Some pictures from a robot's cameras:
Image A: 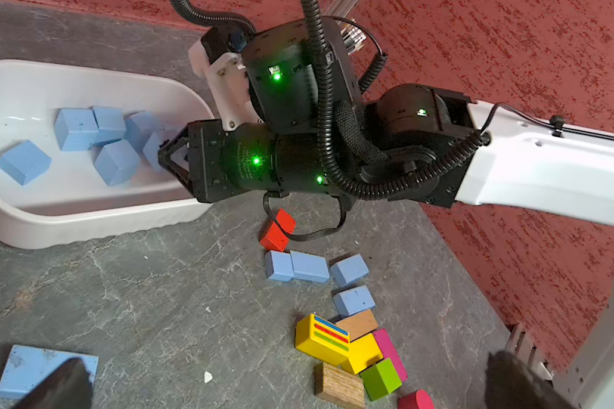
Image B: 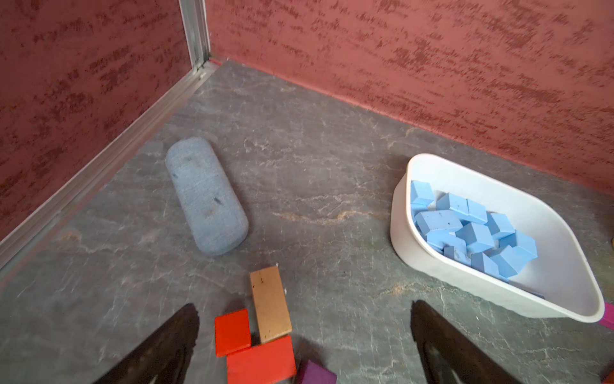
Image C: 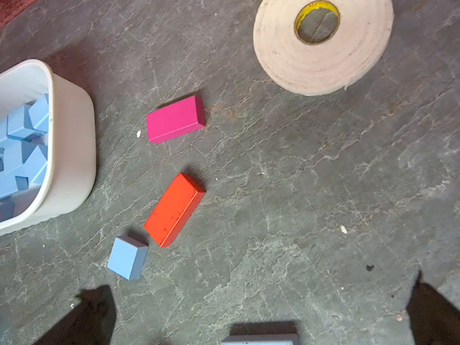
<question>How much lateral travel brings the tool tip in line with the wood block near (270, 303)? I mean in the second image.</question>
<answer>3.3 cm left</answer>
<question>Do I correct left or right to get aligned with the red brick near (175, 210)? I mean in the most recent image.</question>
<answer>left</answer>
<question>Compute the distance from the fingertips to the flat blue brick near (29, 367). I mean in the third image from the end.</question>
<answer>28.0 cm</answer>
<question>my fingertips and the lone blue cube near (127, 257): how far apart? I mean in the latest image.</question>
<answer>23.8 cm</answer>
